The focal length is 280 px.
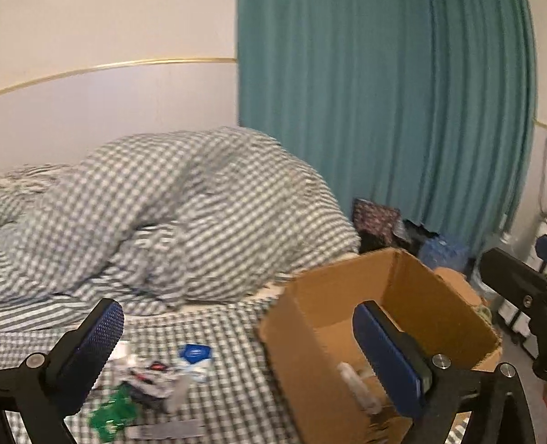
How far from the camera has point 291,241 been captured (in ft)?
1.980

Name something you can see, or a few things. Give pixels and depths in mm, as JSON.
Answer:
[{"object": "green packet", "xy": [112, 413], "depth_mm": 294}, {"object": "crumpled wrapper", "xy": [153, 379], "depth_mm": 337}]

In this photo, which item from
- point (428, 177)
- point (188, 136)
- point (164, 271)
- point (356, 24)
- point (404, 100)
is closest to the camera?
point (164, 271)

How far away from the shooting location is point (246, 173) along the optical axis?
23.71 inches

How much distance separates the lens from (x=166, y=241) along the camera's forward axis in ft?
1.564

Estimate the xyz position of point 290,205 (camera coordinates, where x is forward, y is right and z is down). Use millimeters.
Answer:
(621, 37, -37)

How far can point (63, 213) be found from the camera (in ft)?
1.287

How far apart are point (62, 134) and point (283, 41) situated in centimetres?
121.9

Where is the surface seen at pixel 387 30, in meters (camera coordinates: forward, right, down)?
(1.493, 0.838, -1.308)

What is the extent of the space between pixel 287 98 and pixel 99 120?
986 mm

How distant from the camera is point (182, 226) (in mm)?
506

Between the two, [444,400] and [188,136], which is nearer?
[444,400]

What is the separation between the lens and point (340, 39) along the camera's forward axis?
1408mm

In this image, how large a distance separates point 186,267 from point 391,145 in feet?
6.245

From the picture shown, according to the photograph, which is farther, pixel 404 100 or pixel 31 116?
pixel 404 100

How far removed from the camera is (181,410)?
342 millimetres

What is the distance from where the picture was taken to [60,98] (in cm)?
90.0

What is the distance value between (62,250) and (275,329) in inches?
16.03
